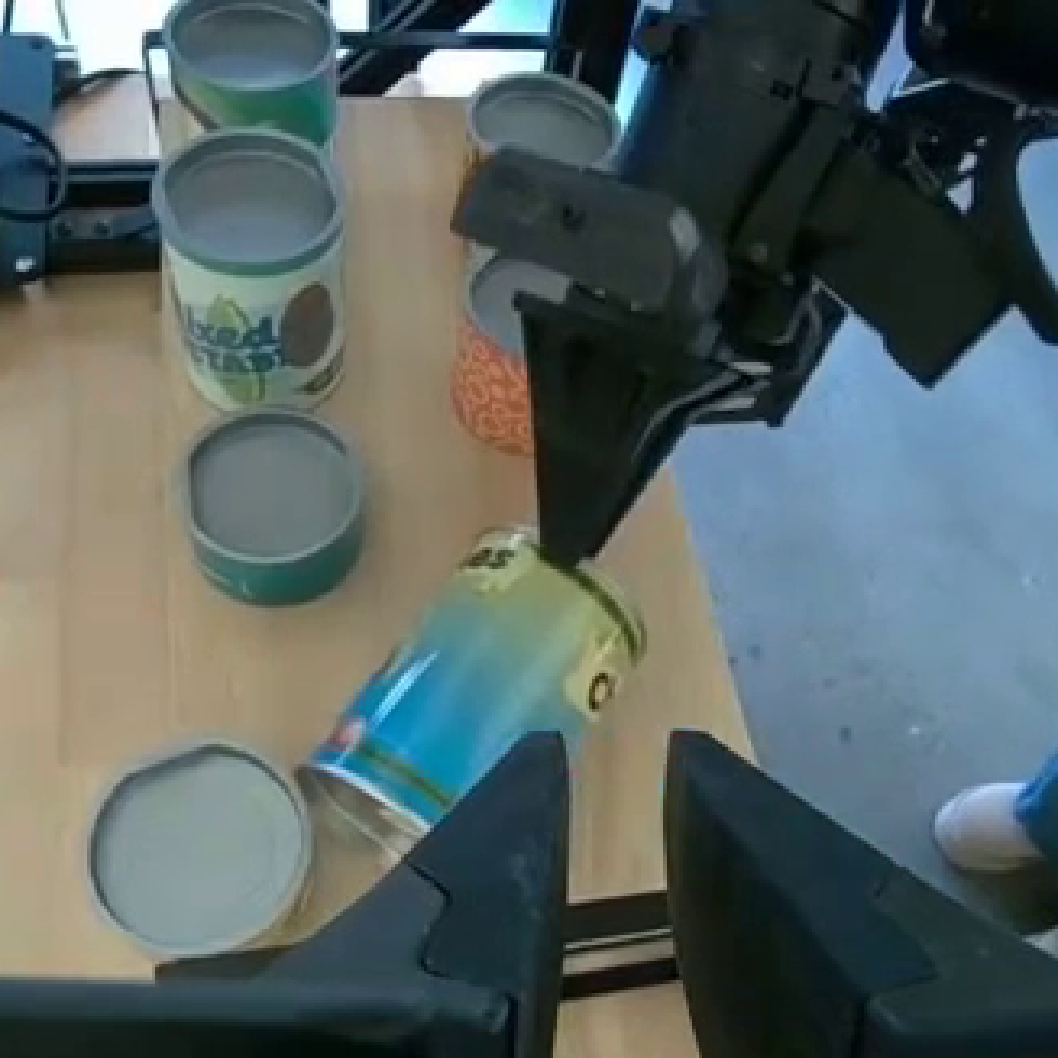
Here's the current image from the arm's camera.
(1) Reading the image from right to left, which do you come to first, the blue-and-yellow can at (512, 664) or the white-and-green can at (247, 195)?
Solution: the blue-and-yellow can
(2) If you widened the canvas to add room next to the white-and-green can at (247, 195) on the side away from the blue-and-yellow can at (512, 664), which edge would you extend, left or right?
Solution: left
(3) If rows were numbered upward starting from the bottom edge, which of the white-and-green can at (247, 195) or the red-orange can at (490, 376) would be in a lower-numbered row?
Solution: the red-orange can
